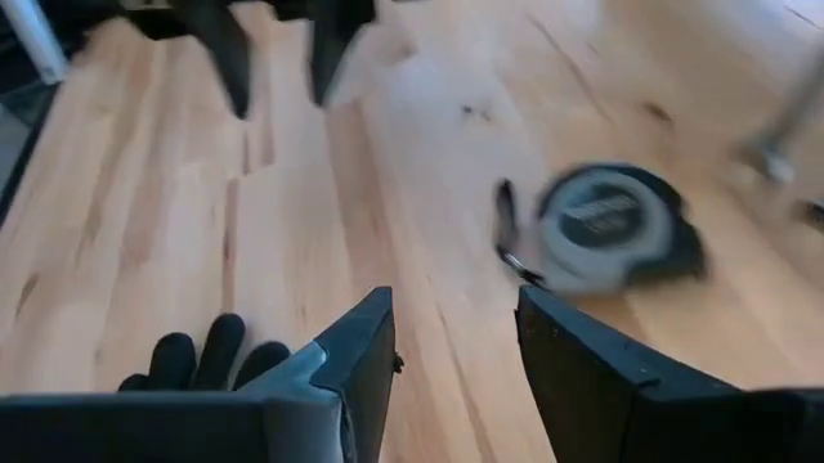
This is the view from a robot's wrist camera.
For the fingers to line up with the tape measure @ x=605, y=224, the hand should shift 7.1 centimeters to the right.
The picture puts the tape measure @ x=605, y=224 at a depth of 18.3 centimeters.
